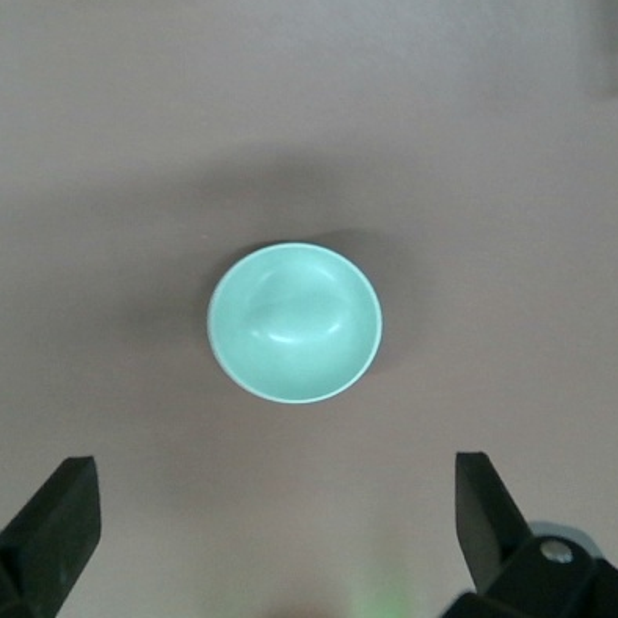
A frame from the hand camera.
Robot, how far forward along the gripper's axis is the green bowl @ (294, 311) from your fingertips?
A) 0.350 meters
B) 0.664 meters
A

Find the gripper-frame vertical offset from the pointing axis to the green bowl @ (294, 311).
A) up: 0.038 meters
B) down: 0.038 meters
B

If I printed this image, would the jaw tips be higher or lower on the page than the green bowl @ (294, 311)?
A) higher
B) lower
B

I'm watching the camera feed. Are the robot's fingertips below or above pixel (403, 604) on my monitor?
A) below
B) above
B

